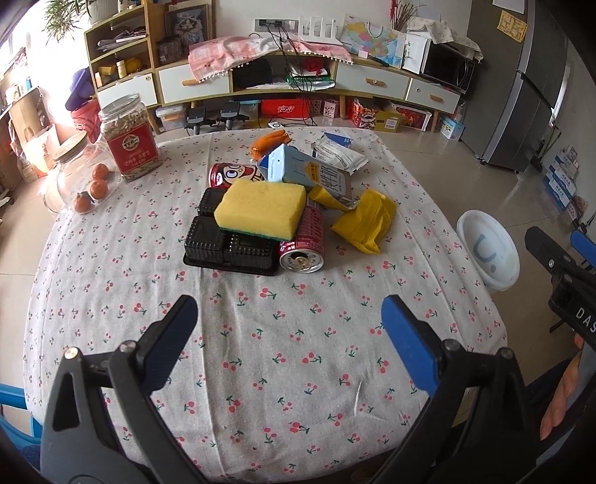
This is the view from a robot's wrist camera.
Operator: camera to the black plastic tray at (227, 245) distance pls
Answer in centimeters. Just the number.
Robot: 25.1
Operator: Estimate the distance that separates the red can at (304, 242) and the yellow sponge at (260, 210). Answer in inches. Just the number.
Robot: 2.2
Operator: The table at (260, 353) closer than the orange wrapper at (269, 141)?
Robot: yes
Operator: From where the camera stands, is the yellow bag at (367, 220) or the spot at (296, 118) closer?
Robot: yellow bag at (367, 220)
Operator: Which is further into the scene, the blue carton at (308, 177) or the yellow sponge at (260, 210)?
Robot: blue carton
